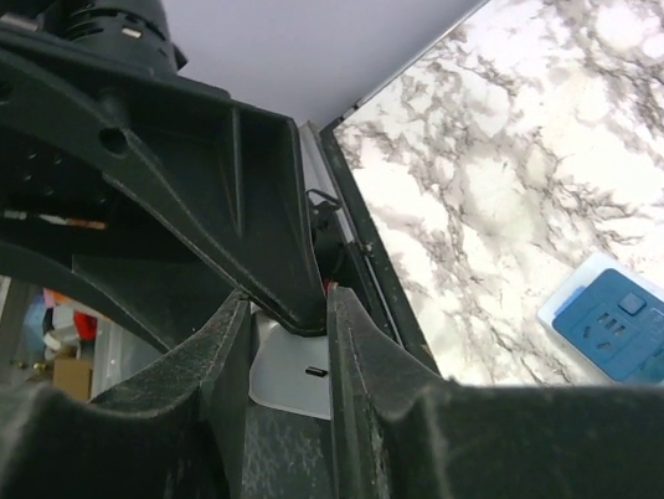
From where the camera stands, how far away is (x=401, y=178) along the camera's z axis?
636 mm

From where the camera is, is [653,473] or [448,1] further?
[448,1]

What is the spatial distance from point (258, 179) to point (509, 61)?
550 millimetres

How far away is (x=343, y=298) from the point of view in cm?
12.8

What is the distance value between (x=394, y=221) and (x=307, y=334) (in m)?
0.486

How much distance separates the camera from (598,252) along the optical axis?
44.3cm

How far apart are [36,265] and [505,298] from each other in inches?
16.40

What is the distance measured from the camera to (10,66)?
0.123m

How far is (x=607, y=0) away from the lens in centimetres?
55.3

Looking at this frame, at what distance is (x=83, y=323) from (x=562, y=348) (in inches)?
83.54

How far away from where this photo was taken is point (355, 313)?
0.380ft

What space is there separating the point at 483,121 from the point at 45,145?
1.743 feet

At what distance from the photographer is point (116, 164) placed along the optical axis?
136 mm

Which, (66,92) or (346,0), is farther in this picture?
(346,0)

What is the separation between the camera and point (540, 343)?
0.442m

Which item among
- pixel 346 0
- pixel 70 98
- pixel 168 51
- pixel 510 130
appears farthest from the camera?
pixel 346 0

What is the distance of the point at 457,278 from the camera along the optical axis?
522 millimetres

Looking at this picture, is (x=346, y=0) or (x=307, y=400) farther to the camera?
(x=346, y=0)

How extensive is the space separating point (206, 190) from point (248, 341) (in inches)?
2.14

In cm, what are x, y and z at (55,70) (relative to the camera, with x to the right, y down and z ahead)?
(-7.8, -5.1, 13.3)

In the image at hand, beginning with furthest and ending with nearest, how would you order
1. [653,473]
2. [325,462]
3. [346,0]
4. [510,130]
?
[346,0], [510,130], [325,462], [653,473]

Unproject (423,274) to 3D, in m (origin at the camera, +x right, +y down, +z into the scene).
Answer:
(0.103, 0.028, 0.552)

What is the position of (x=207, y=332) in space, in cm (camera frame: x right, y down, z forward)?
(-2.7, 1.8, 10.4)
